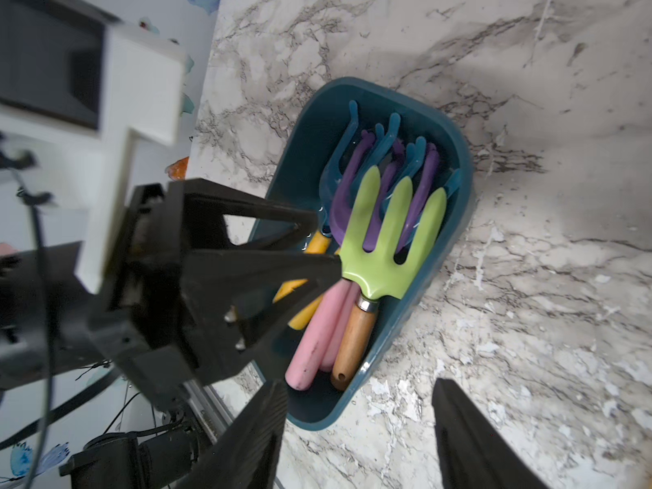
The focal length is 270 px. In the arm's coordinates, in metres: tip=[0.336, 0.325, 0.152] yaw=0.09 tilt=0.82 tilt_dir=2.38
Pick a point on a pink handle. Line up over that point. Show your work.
Pink handle: pixel (301, 372)
Where the gripper would land: (459, 334)
Offset right in the picture ≈ -0.122 m
Offset up in the picture ≈ -0.037 m
Picture right, in the arm's axes = (cos(yaw), sin(yaw)) = (cos(0.09), sin(0.09)) = (0.996, 0.090)
Picture up, in the arm's axes = (-sin(yaw), cos(yaw)) = (-0.090, 0.996)
Move = offset right × picture right + offset up × picture up = -0.122 × (0.996, 0.090) + (-0.037) × (-0.090, 0.996) = (-0.118, -0.048) m
Goal = tip + move = (0.336, 0.325) + (-0.118, -0.048) = (0.218, 0.277) m
Length of the move = √((-0.118)² + (-0.048)²) = 0.127 m
Lined up before moving (within 0.02 m)? 0.127 ≥ 0.02, so no
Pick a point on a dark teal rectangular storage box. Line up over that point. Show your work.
Dark teal rectangular storage box: pixel (317, 406)
Where the gripper would land: (459, 334)
Offset right in the picture ≈ -0.105 m
Offset up in the picture ≈ -0.060 m
Picture right, in the arm's axes = (cos(yaw), sin(yaw)) = (cos(0.09), sin(0.09)) = (0.996, 0.090)
Picture up, in the arm's axes = (-sin(yaw), cos(yaw)) = (-0.090, 0.996)
Move = offset right × picture right + offset up × picture up = -0.105 × (0.996, 0.090) + (-0.060) × (-0.090, 0.996) = (-0.099, -0.069) m
Goal = tip + move = (0.336, 0.325) + (-0.099, -0.069) = (0.237, 0.256) m
Length of the move = √((-0.099)² + (-0.069)²) = 0.121 m
Lined up before moving (within 0.02 m)? 0.121 ≥ 0.02, so no
